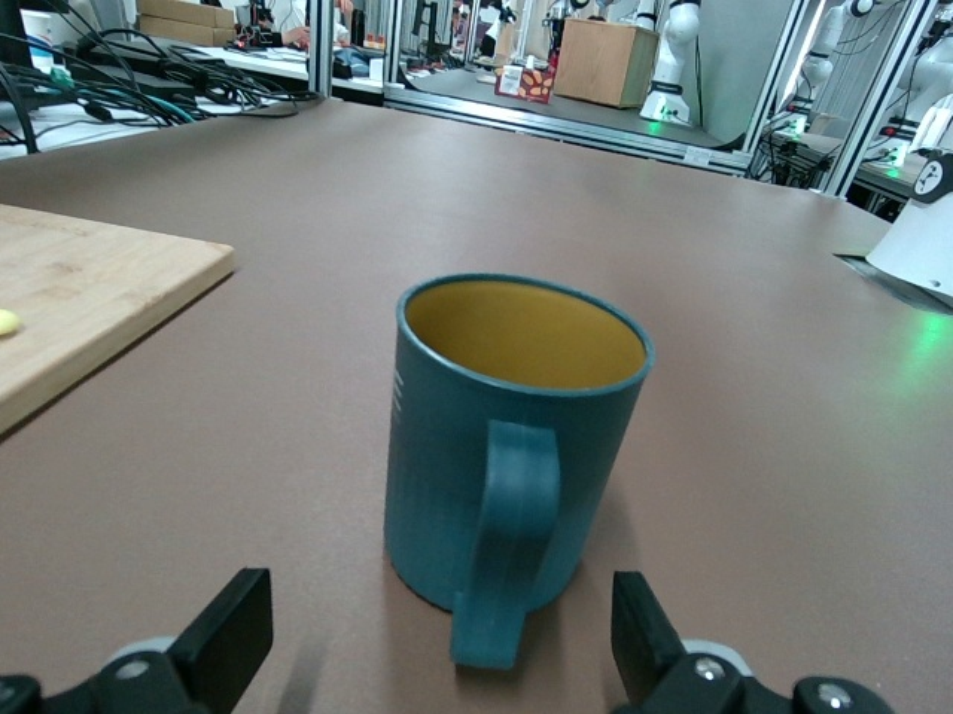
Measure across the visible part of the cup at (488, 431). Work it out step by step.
Real size ≈ 11.7 cm
Edges: (426, 600), (544, 281)
Size in the image = √((544 − 426)² + (600 − 281)²) = 340 px
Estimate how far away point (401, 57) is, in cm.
185.2
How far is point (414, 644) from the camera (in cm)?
18.1
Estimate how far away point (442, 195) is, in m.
0.701
